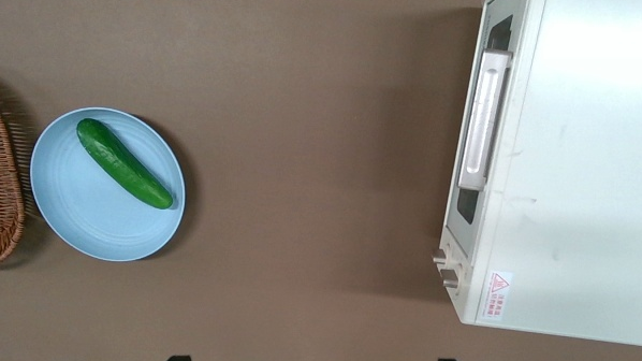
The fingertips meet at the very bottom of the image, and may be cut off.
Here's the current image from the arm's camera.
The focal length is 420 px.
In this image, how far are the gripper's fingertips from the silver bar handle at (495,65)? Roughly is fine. That's about 33 cm.
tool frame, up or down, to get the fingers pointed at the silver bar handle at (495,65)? It's up.
